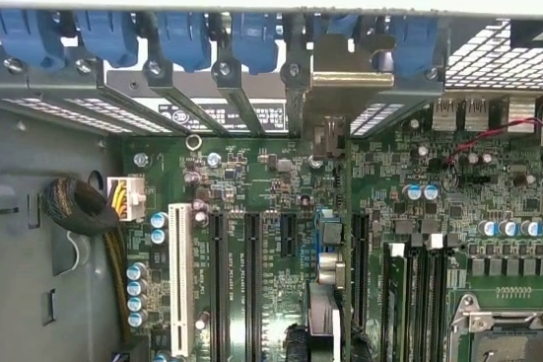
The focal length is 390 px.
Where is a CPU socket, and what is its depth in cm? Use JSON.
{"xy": [509, 359], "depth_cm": 23.5}
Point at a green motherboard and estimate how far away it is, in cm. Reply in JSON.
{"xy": [255, 186], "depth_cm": 22.4}
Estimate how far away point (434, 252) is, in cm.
21.6
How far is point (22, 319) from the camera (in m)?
0.15
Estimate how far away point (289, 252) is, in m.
0.22
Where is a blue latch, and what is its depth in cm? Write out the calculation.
Pixel: (182, 37)
Edge pixels: (161, 44), (208, 36)
Size in pixels = sqrt((208 - 161)^2 + (44 - 36)^2) = 48 px
Actual size: about 1.3 cm
Distance = focal length * actual size / size in pixels = 390 * 1.3 / 48 = 10.6 cm
